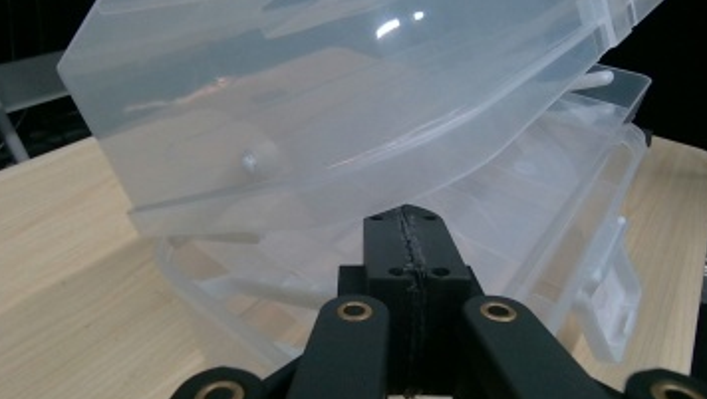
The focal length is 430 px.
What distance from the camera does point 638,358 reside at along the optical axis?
286 millimetres

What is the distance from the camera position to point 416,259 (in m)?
0.086

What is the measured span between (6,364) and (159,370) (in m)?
0.097

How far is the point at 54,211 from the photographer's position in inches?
15.56

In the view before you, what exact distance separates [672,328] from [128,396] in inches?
14.68

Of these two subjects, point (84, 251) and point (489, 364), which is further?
point (84, 251)

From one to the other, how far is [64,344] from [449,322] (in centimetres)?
30.2

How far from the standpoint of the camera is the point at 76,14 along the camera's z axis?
5.371ft

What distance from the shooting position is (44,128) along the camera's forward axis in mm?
1868

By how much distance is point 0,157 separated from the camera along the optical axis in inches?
63.55

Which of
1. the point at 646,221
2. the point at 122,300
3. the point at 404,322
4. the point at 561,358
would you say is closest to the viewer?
the point at 561,358

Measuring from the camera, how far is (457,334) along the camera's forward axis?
0.240ft

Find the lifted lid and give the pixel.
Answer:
(338, 86)

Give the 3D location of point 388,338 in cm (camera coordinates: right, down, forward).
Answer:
(0.5, 2.1, 6.5)

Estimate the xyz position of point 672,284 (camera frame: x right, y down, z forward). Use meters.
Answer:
(0.259, 0.069, 0.340)

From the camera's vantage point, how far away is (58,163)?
0.459 meters

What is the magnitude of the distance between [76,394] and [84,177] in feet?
0.824

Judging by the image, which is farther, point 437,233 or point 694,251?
point 694,251
